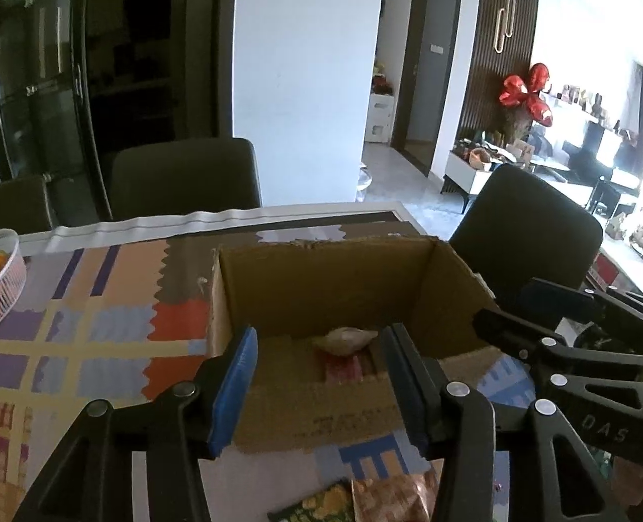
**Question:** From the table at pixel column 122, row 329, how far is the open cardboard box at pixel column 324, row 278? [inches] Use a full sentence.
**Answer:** The real-world distance between the table at pixel column 122, row 329 and the open cardboard box at pixel column 324, row 278 is approximately 11.5 inches.

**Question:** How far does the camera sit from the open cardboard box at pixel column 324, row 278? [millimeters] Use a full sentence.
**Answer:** The open cardboard box at pixel column 324, row 278 lies at roughly 319 millimeters from the camera.

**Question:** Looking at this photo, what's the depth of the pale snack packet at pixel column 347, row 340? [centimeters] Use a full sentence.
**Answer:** The camera sees the pale snack packet at pixel column 347, row 340 at a depth of 33.6 centimeters.

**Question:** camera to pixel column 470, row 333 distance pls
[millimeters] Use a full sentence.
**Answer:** The depth of pixel column 470, row 333 is 275 millimeters.

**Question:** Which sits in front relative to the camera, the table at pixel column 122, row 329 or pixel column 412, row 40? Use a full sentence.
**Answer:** Between the table at pixel column 122, row 329 and pixel column 412, row 40, the lens is nearest to the table at pixel column 122, row 329.

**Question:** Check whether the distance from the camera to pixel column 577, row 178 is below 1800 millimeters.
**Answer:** No.

